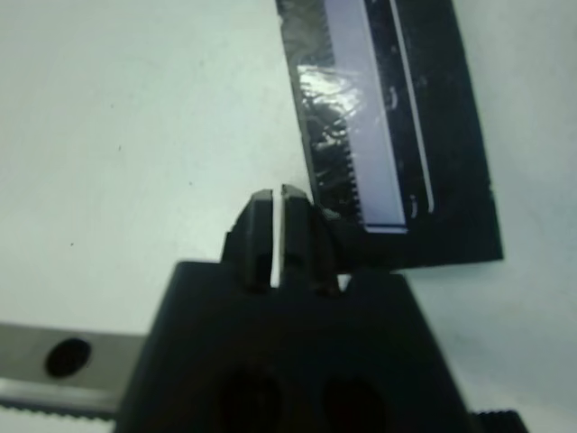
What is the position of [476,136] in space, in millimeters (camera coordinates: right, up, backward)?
(75, 30, -98)

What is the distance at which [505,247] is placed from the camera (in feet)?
0.369

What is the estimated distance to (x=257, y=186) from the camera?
0.460 feet

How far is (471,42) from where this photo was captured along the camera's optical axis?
0.357ft

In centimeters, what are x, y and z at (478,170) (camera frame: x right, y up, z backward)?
(7.6, 1.8, -9.8)

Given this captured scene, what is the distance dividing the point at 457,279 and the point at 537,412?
0.073 m

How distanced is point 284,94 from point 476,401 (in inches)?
6.79

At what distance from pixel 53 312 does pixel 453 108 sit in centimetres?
28.1

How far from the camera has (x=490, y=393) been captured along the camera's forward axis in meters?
0.119

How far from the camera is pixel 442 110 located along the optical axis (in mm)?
98

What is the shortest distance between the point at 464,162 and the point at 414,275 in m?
0.054

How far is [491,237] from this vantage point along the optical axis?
3.92 inches

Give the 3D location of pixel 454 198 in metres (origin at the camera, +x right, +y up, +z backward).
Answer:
(0.067, 0.008, -0.099)

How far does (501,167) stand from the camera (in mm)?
111

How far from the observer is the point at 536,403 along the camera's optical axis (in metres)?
0.113

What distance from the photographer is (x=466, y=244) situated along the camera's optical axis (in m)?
0.100
